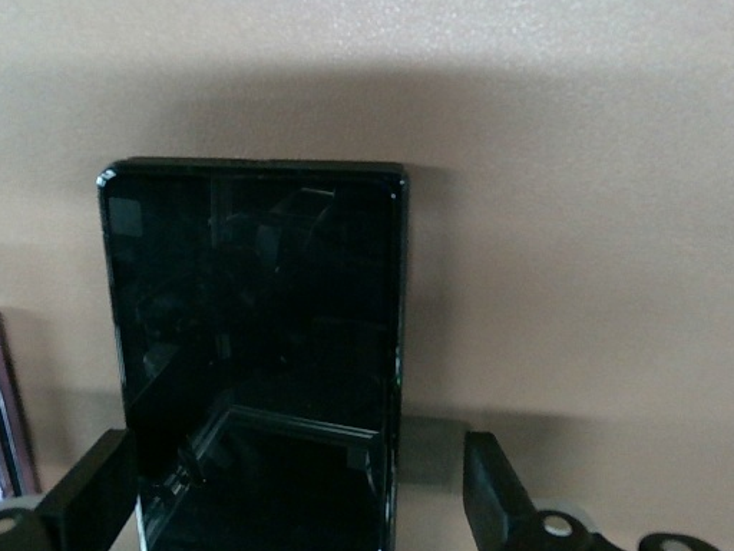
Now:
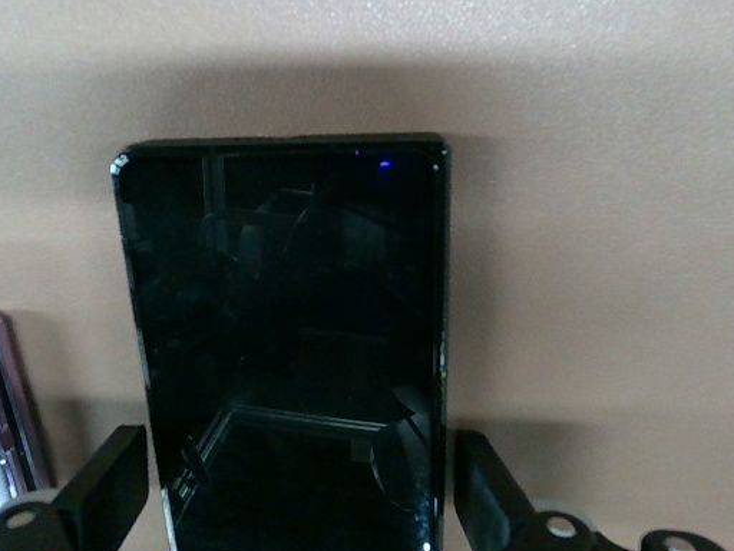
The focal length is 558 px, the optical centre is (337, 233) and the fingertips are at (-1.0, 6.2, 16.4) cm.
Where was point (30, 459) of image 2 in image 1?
[13, 447]
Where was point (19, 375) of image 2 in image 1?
[6, 367]
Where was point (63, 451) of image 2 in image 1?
[45, 439]
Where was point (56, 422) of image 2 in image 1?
[39, 413]
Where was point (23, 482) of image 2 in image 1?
[5, 470]
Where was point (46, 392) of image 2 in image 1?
[31, 384]
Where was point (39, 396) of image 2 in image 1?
[24, 388]
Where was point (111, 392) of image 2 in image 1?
[91, 388]
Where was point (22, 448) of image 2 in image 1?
[5, 437]
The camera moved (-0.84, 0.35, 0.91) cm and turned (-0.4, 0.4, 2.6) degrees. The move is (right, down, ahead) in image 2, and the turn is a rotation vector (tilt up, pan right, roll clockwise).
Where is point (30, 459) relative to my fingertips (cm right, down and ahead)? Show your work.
Match in image 1: (13, 447)
Lens distortion: small, but the parallax is too slight for a reliable depth
Estimated depth ≈ 14.8 cm
Right of the camera = (x - centre x) · depth / focal length = (30 - 337) · 14.8 / 558 = -8.1 cm
Down from the camera = (y - centre y) · depth / focal length = (459 - 233) · 14.8 / 558 = 6.0 cm
Offset = (right, down, depth) - fingertips = (-8.1, 6.0, 14.8) - (-1.0, 6.2, 16.4) = (-7.1, -0.2, -1.6) cm
Between the fingers? no
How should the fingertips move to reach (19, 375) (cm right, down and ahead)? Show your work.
Match in image 1: (6, 367)
Lens distortion: small
Corrected for the turn = (6, 367) rotated by (0.4, -0.4, -2.6) degrees = (8, 378)
Shift in x = 8 - 19 = -11 px
Pixels from centre = 8 - 337 = -329 px
Depth = (focal length · move right - pixels from centre · move ahead) / shift = (558 · (-0.84) - (-329) · 0.91) / (-11) = (-468.72 - (-299.39)) / (-11) = -169.33 / (-11) = 15.4 cm
Right of the camera = (x - centre x) · depth / focal length = (19 - 337) · 15.4 / 558 = -8.8 cm
Down from the camera = (y - centre y) · depth / focal length = (375 - 233) · 15.4 / 558 = 3.9 cm
Offset = (right, down, depth) - fingertips = (-8.8, 3.9, 15.4) - (-1.0, 6.2, 16.4) = (-7.8, -2.3, -1.0) cm
Between the fingers? no
